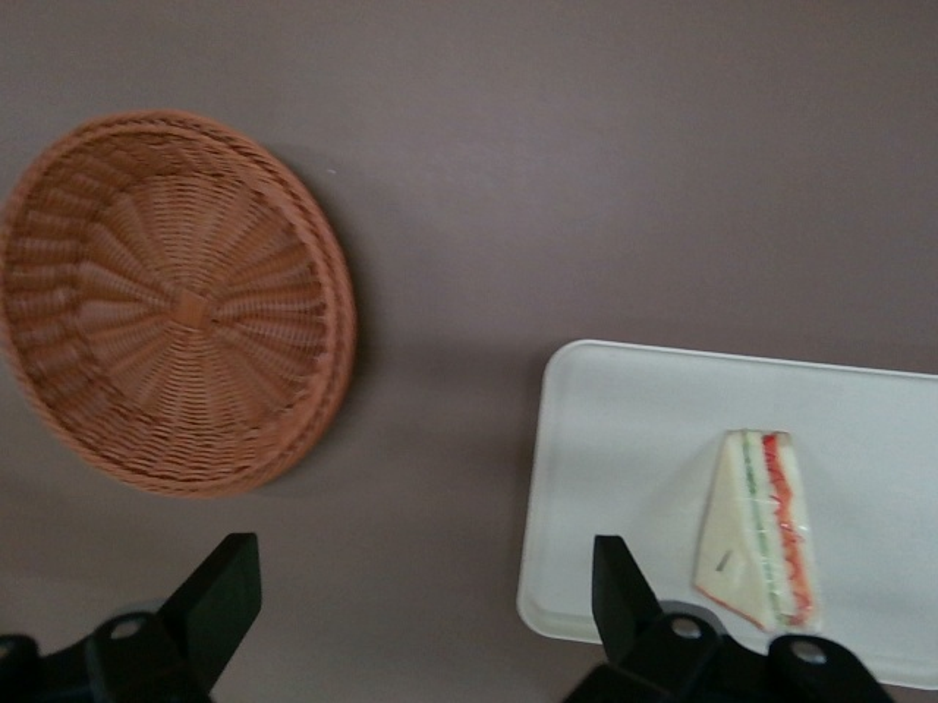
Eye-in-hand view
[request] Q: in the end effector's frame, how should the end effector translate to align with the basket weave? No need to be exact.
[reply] left by 230 millimeters and up by 47 millimeters
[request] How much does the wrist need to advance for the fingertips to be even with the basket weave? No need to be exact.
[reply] about 317 millimeters
